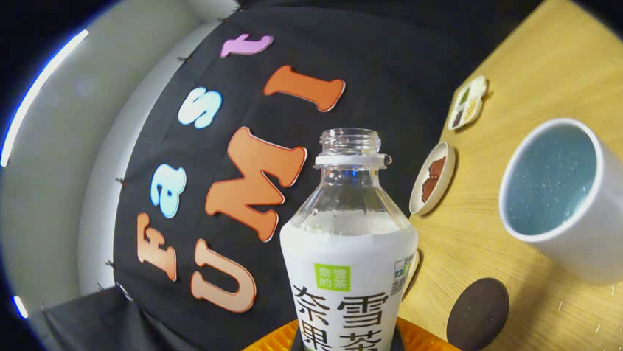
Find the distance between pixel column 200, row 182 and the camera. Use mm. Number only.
839
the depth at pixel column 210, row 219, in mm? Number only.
804
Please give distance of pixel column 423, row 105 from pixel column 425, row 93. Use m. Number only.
0.060
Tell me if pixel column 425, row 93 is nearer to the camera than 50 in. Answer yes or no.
yes
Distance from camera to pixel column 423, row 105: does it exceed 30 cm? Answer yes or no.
yes
